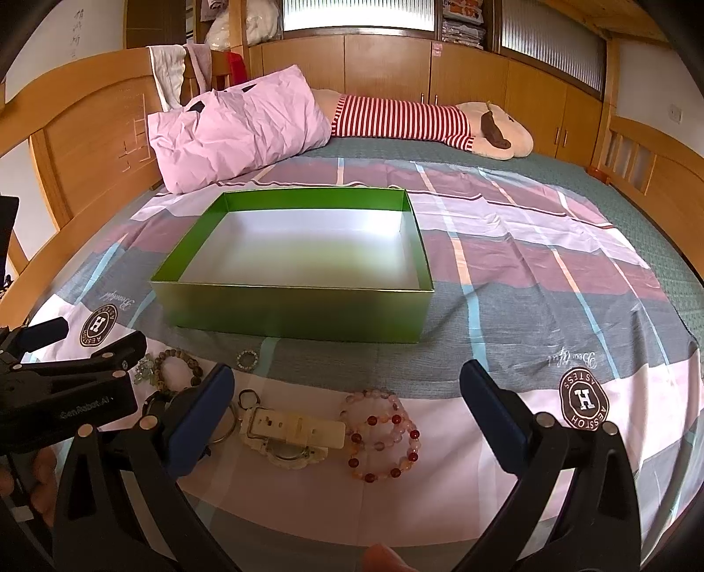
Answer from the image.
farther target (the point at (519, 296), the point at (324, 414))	The point at (519, 296)
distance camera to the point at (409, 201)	32 cm
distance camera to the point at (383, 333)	24 cm
